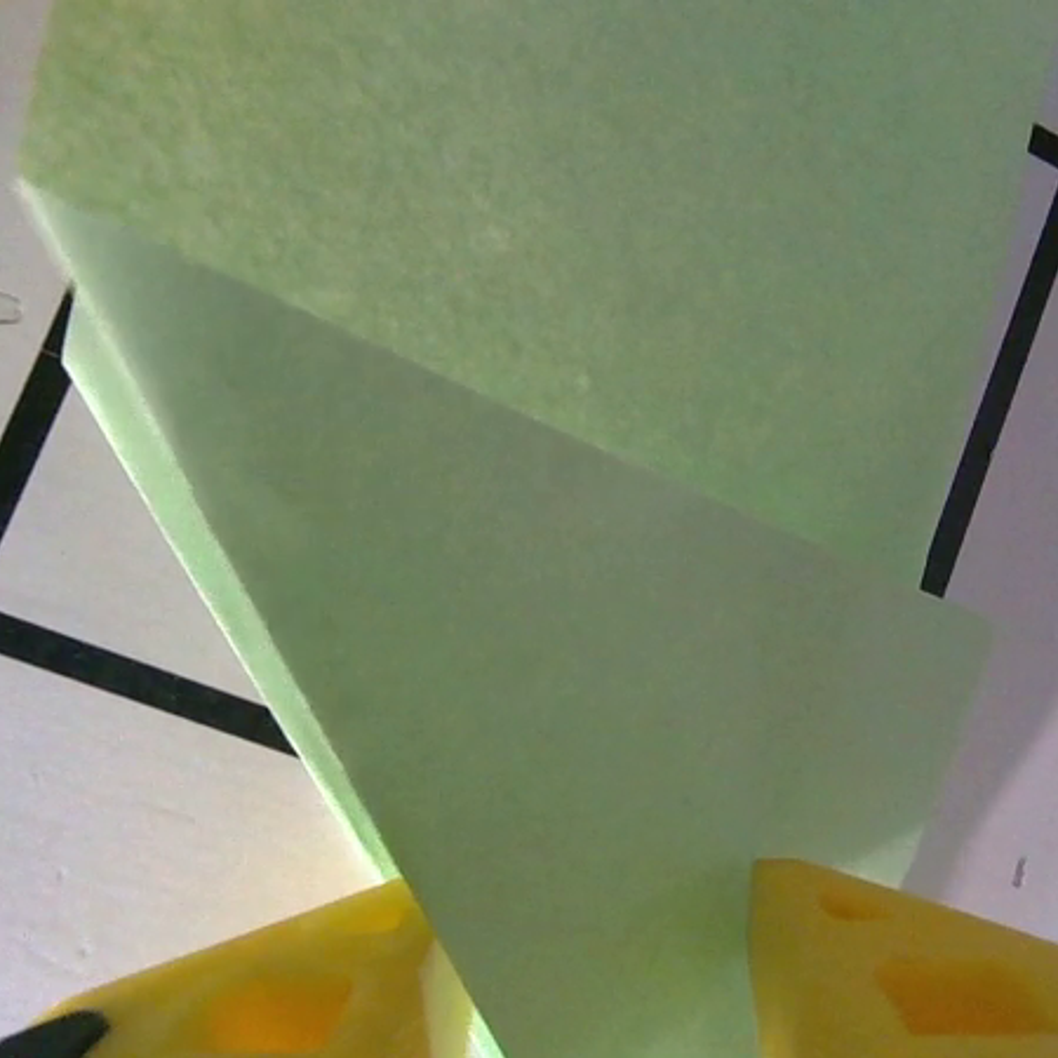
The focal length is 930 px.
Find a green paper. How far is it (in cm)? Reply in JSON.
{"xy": [699, 233], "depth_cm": 10.3}
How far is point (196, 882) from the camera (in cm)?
9.7
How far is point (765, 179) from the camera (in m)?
0.10
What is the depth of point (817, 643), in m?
0.11
